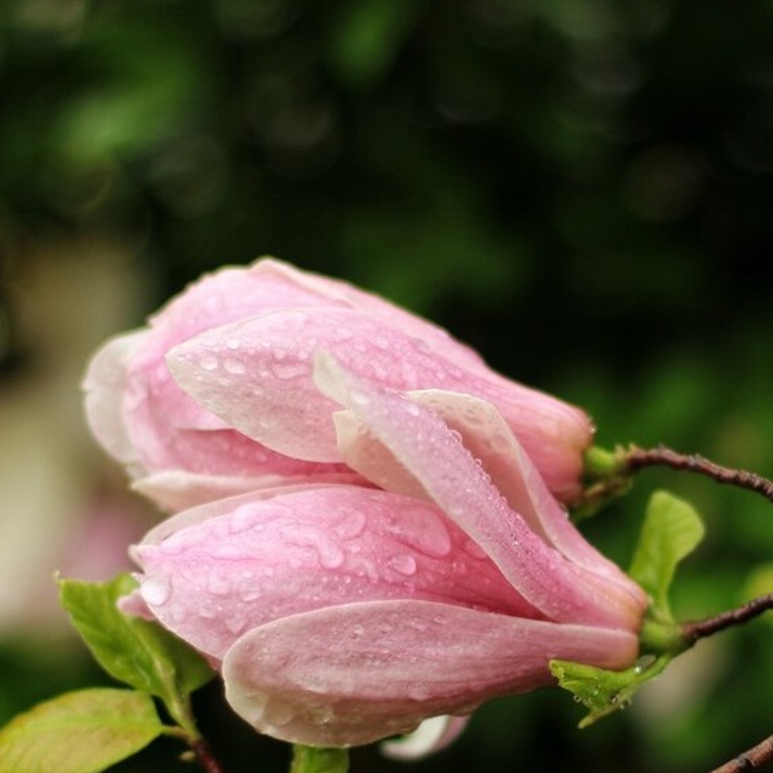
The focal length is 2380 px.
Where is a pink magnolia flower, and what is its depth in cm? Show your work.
Position in the image: (387, 572)
Opposite edges: (126, 602), (615, 566)
Apparent size = √((615 − 126)² + (602 − 566)²) = 490 px
Physical size ≈ 7.2 cm
Depth = focal length × physical size ÷ apparent size = 2380 × 7.2 ÷ 490 = 35.0 cm
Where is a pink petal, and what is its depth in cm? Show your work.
Position in the image: (377, 355)
Opposite edges: (172, 352), (590, 423)
Apparent size = √((590 − 172)² + (423 − 352)²) = 424 px
Physical size ≈ 6.3 cm
Depth = focal length × physical size ÷ apparent size = 2380 × 6.3 ÷ 424 = 35.4 cm
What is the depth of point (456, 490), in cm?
34.3
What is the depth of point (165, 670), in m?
0.366
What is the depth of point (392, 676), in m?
0.350
